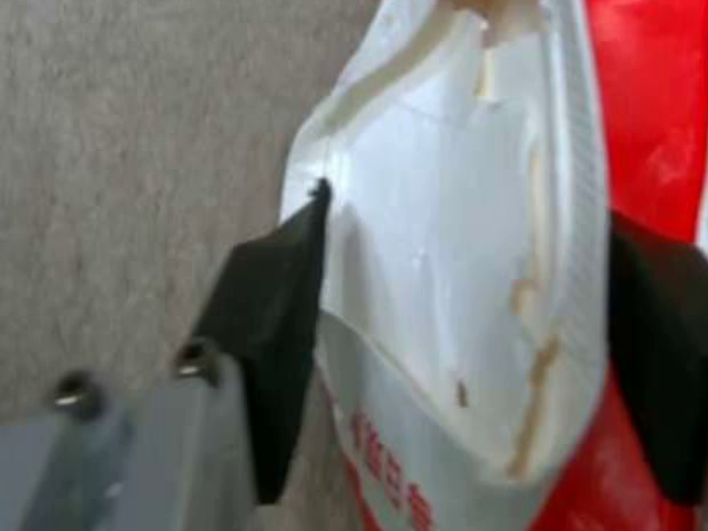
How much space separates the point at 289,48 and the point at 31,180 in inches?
3.25

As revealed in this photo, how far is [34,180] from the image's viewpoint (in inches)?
6.89

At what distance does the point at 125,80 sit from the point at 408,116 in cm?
9.5

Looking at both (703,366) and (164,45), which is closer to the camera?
(703,366)

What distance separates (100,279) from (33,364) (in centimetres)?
2.5

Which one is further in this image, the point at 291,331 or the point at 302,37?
the point at 302,37

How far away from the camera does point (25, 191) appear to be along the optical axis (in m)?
0.175

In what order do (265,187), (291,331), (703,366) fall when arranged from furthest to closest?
(265,187), (291,331), (703,366)

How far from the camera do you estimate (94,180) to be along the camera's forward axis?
17.1 centimetres

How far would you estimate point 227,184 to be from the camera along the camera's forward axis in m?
0.166

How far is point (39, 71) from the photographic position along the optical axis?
18.1cm

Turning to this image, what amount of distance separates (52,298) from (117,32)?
6.3 centimetres

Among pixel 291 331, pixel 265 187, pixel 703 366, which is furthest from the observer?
pixel 265 187

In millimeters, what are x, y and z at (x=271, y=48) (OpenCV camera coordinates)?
(-24, -49, 169)

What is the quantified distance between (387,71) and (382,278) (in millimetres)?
38

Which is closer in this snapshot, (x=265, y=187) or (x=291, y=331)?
(x=291, y=331)

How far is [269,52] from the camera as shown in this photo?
6.66 inches

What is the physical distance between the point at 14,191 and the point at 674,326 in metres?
0.179

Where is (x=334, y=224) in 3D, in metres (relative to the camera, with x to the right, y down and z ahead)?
(-0.004, -0.007, 0.138)

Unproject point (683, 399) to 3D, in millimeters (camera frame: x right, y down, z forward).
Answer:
(51, 16, 80)

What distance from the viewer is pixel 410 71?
0.130 m

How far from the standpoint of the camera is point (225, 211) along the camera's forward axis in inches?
6.50

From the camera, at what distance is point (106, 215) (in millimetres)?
169
